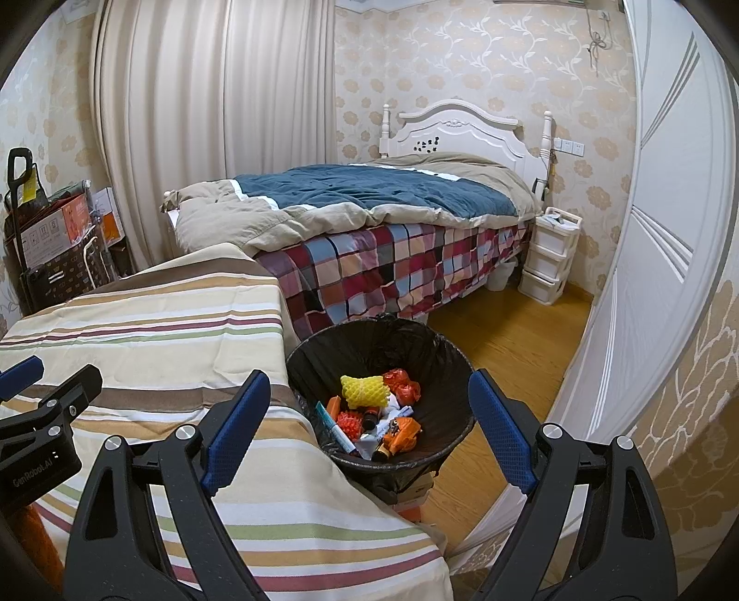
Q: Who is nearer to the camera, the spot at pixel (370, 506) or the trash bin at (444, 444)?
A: the spot at pixel (370, 506)
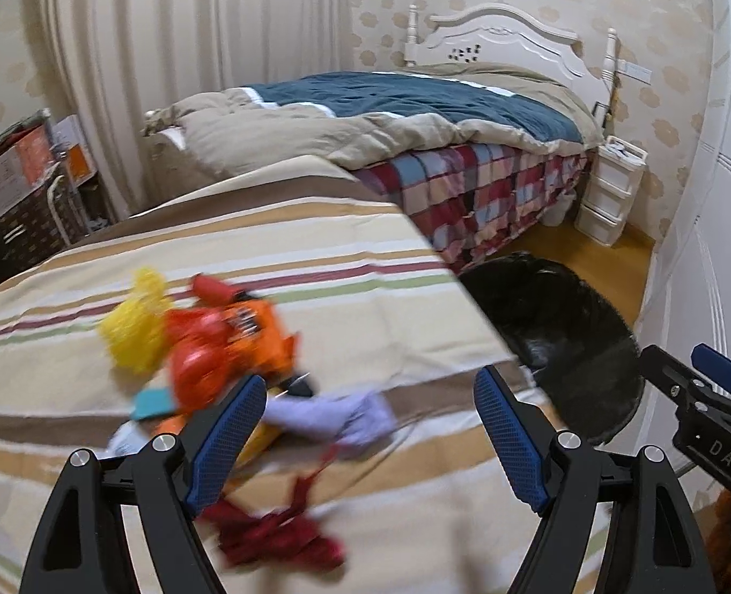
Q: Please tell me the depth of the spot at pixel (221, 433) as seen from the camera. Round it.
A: approximately 8 centimeters
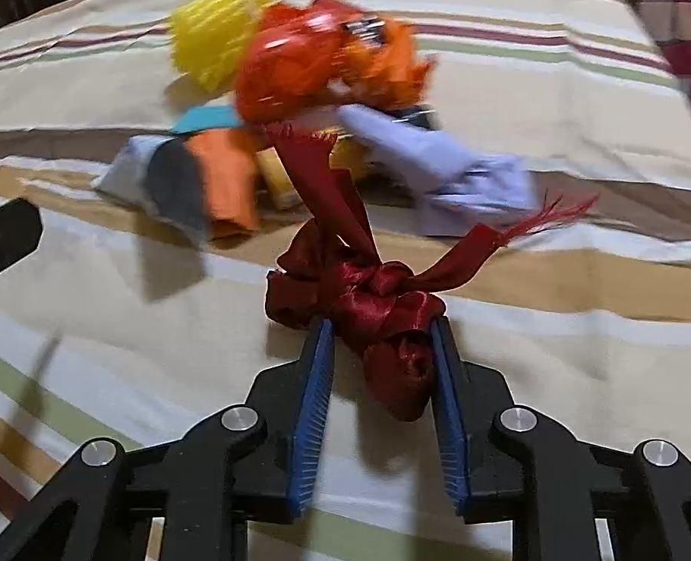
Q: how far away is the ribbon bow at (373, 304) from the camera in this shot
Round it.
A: approximately 12 centimeters
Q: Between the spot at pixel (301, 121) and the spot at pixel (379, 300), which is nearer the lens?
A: the spot at pixel (379, 300)
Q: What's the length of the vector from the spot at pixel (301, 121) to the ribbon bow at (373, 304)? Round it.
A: approximately 10 centimeters
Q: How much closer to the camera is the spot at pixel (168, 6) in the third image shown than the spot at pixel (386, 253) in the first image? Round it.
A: 46 centimeters
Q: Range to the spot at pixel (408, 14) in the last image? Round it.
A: approximately 26 centimeters
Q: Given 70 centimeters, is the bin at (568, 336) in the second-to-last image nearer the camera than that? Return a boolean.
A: true
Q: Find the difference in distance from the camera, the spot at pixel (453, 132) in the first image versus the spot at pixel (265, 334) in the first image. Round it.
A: approximately 158 centimeters
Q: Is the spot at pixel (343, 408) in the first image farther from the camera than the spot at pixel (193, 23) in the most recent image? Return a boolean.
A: true
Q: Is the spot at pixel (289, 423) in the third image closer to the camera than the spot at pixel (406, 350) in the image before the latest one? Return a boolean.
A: true
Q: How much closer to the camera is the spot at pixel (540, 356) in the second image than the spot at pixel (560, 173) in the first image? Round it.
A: 106 centimeters
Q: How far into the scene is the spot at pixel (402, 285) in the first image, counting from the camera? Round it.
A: approximately 88 centimeters
